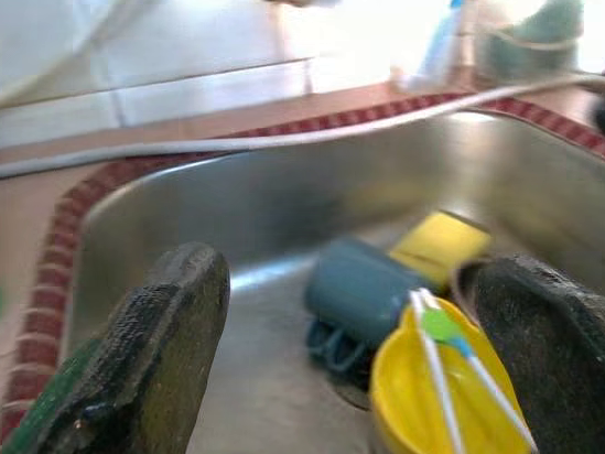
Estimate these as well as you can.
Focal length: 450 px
Query: Calculate the distance from the spot at (486, 435) to the spot at (230, 438). Give it in m.
Result: about 0.181m
Query: Ranking the spot at (42, 122) and the spot at (230, 438) by distance from the camera, which comes out farther?
Result: the spot at (42, 122)
Query: Report the depth value at the spot at (380, 99). Give it in m.
Result: about 0.443m
Query: From the camera, how far is the spot at (242, 406)? Give it in m.
Result: about 0.352m
